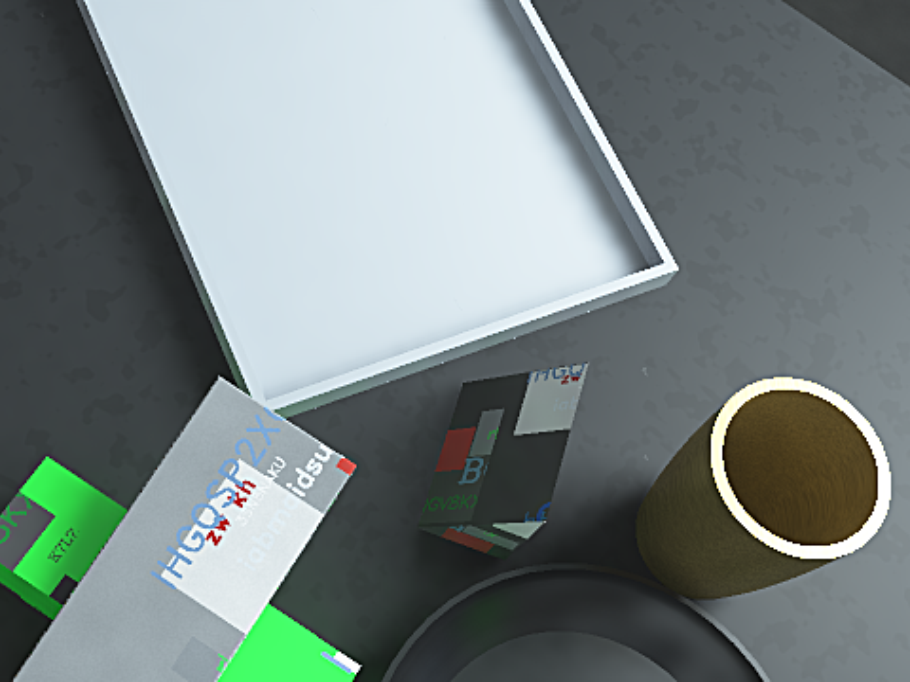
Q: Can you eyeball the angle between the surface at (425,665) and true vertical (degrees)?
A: 51
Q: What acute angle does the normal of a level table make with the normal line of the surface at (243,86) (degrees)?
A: 0
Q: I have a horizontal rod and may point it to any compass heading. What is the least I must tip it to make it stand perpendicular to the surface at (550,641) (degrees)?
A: 89
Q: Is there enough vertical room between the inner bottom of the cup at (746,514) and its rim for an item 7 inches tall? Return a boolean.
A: false
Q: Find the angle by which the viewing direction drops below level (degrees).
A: 63
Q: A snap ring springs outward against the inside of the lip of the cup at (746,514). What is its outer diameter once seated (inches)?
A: 2
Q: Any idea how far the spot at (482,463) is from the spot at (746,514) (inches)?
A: 4
